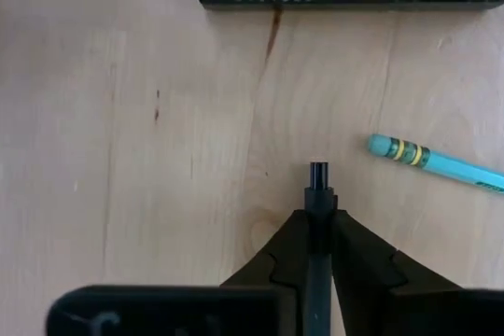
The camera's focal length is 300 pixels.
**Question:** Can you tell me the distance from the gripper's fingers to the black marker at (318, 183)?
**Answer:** Roughly 1.7 centimeters

